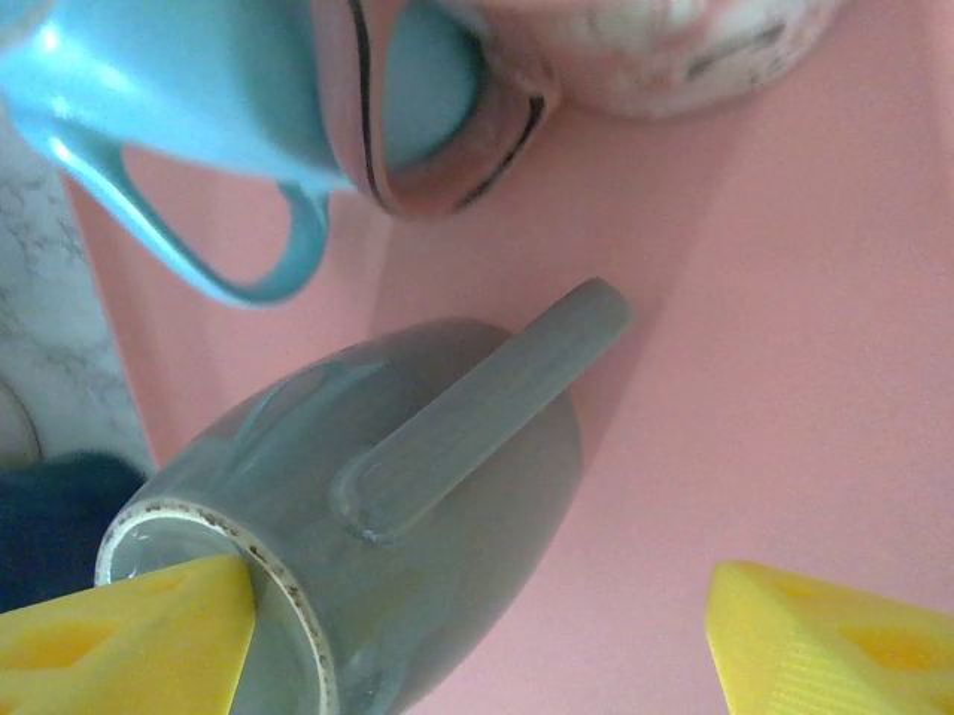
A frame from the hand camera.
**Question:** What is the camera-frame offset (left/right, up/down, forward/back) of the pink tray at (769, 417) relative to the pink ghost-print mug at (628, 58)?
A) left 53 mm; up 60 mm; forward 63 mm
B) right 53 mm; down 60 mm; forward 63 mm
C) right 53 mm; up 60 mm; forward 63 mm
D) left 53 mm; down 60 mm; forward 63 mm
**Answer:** B

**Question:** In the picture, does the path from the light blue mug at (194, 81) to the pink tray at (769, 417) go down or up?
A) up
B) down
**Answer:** B

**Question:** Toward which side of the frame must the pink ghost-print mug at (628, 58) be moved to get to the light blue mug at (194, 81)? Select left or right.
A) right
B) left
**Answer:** B

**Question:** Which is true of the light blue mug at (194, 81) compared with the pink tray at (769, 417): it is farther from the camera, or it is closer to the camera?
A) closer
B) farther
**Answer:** A

